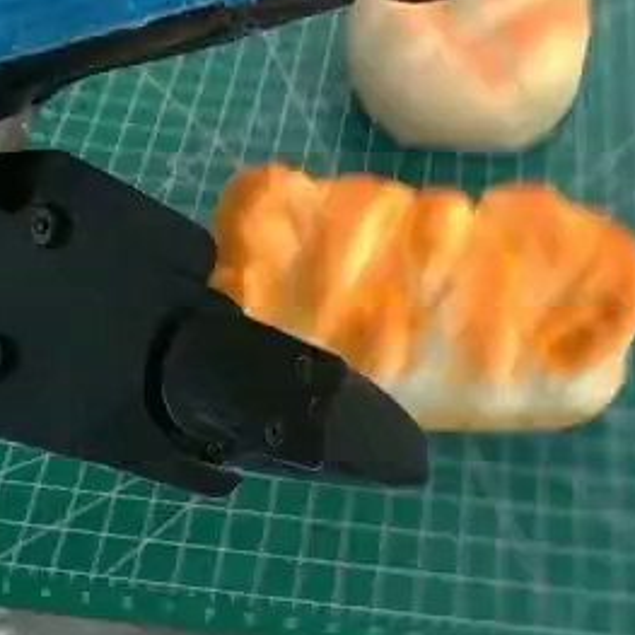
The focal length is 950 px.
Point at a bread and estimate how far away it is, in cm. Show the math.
Position in the image: (474, 71)
Edges: (352, 82), (585, 58)
Apparent size = √((585 − 352)² + (82 − 58)²) = 234 px
Physical size ≈ 7.2 cm
Distance from the camera = focal length × physical size / apparent size = 950 × 7.2 / 234 = 29.2 cm
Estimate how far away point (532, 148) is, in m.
0.310
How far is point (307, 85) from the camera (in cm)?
31.7
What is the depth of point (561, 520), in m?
0.238
